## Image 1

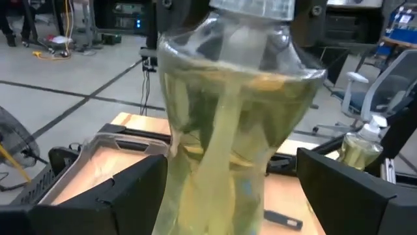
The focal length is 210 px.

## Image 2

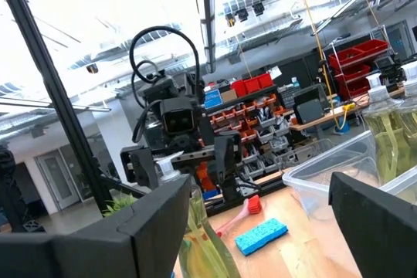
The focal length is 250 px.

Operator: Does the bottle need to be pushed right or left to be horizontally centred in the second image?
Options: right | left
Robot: left
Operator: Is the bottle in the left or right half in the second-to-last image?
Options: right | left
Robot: right
